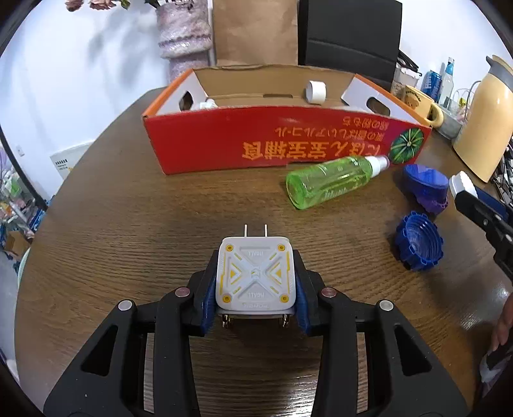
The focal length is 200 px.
[request] With only the camera's flash lighting them and equally reflective surfaces, which should I tell someone will look dimmer, the white plug adapter at <255, 275> or the green spray bottle at <330, 181>?
[reply] The green spray bottle
[request] After spinning the image half a turn, is the blue container at <424, 186> on the right-hand side?
[reply] No
[request] If the robot was trying to centre the blue container at <424, 186>, did its aim overshoot to the right?
[reply] No
[request] In a horizontally flipped print of this photo, which half, right or left, should you tell a friend to check for the blue notched lid at <418, 245>?
[reply] Left
